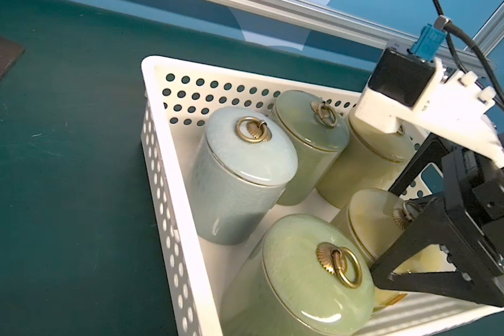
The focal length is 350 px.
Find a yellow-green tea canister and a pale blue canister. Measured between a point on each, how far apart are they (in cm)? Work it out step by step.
Yellow-green tea canister: at (369, 215), depth ≈ 25.7 cm
Pale blue canister: at (244, 172), depth ≈ 24.7 cm
Offset in the image plane ≈ 9.6 cm
Depth offset = 25.7 - 24.7 = 1.0 cm
Straight-line distance = √(offset in the image plane² + depth offset²) = √(9.6² + 1.0²) = 9.7 cm
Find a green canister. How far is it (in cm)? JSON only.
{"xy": [309, 293], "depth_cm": 19.8}
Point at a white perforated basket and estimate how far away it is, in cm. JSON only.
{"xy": [171, 205], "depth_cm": 21.1}
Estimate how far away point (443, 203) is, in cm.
20.8
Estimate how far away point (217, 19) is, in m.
0.54
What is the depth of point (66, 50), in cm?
38.7
